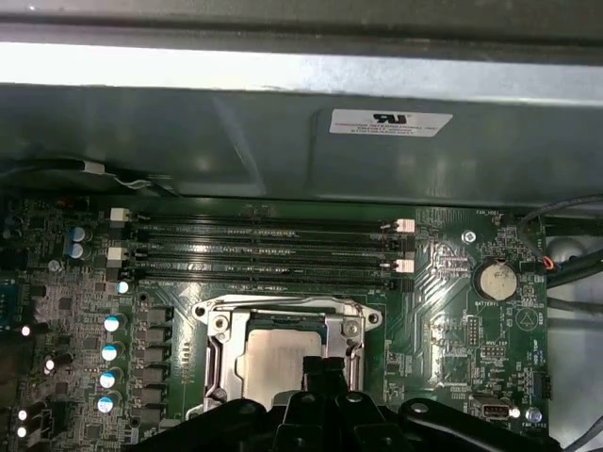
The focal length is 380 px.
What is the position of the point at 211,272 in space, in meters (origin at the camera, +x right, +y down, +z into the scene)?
(-0.048, 0.023, 0.204)

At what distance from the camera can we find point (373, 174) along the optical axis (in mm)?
156

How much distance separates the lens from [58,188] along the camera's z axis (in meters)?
0.199

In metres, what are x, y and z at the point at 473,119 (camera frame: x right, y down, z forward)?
(0.044, -0.028, 0.094)

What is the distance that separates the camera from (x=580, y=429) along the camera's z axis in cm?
21.0

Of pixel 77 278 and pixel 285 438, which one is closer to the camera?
pixel 285 438

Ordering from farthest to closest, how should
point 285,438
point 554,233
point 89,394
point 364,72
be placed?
point 554,233 → point 89,394 → point 285,438 → point 364,72

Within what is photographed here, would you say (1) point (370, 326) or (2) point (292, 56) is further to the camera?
(1) point (370, 326)

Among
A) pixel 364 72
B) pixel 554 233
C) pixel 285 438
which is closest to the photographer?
pixel 364 72

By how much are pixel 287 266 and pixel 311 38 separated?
15.2 cm

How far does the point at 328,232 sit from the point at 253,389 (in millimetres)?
91

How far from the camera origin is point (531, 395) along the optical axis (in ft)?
0.655

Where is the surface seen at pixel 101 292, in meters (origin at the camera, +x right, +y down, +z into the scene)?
(-0.109, 0.034, 0.204)

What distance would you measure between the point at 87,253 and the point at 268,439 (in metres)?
0.152

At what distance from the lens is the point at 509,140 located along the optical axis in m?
0.108

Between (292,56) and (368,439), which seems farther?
(368,439)

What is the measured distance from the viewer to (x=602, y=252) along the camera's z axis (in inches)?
8.44

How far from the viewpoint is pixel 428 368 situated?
0.200 metres

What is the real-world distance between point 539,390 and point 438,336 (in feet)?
0.197

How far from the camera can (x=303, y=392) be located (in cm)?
11.7

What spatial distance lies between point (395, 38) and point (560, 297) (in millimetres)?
222

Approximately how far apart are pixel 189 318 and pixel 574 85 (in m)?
0.190

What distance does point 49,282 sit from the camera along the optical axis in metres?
0.204
